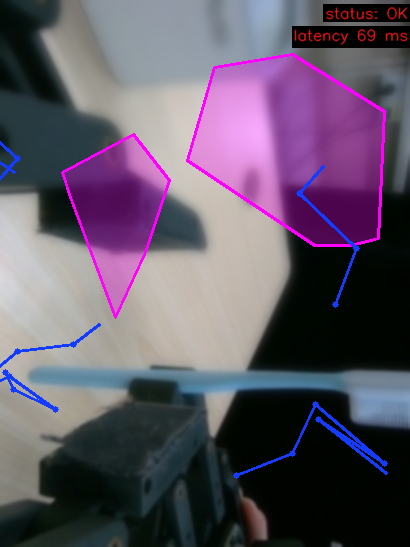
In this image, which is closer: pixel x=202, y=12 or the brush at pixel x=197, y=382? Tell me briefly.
The brush at pixel x=197, y=382 is in front.

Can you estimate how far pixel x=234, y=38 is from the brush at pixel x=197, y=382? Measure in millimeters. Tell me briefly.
I'd say 177 mm.

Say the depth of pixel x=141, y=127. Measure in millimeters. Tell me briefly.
About 300 mm.

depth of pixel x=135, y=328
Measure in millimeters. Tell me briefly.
I'd estimate 335 mm.

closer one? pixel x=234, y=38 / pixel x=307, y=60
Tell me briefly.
It's pixel x=234, y=38.

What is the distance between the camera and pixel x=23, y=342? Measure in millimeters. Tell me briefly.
I'd say 237 mm.

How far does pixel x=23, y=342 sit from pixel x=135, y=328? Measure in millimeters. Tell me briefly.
About 112 mm.

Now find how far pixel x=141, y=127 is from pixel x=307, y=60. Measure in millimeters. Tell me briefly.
Just about 1496 mm.

